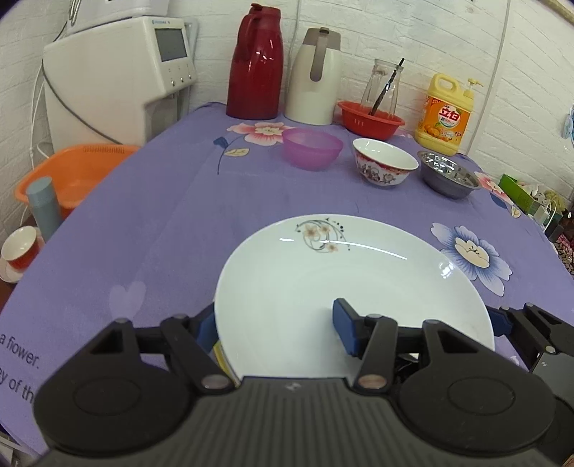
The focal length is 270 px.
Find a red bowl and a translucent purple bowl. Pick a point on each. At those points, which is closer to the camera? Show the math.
Red bowl: pixel (381, 125), depth ≈ 58.7 cm
Translucent purple bowl: pixel (311, 149), depth ≈ 37.5 cm
Compare the depths: 37.5 < 58.7
Closer: translucent purple bowl
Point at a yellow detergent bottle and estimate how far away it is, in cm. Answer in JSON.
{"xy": [449, 106], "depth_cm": 59.8}
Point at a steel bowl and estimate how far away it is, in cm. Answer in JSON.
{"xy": [447, 177], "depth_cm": 39.9}
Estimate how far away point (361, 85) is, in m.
0.69
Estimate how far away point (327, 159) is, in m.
0.40
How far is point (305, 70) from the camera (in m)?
0.54
